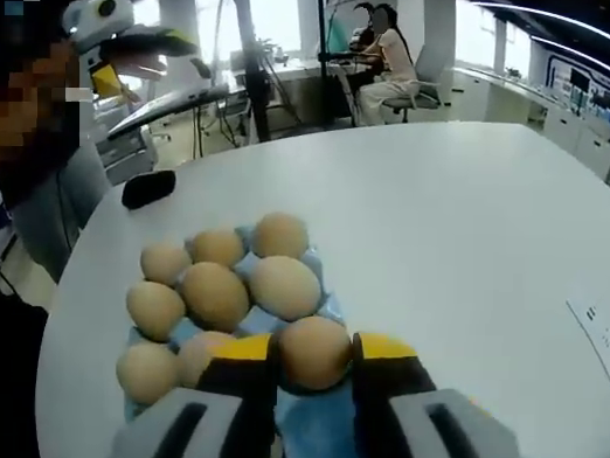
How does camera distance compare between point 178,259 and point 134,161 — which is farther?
point 134,161

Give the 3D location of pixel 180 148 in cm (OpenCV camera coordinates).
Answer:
(-145.4, -91.1, 248.8)

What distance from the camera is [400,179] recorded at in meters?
0.300

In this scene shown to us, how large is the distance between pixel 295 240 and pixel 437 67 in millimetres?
2037

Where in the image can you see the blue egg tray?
(319, 451)

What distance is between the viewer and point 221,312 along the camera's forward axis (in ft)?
0.436

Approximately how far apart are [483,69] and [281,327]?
5922 millimetres

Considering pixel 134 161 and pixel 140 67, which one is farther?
pixel 134 161

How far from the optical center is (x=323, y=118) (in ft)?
6.509

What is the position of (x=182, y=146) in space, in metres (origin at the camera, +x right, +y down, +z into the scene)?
(-1.461, -0.961, 2.550)

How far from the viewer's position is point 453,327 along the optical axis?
0.148 metres

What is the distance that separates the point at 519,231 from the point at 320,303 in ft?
0.819

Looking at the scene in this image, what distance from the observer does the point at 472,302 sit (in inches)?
6.29

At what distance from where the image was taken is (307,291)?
13.9cm

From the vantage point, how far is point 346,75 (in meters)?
1.657

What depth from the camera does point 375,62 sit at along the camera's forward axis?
1746 mm

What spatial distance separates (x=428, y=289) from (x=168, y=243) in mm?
213

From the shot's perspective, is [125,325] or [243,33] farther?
[243,33]
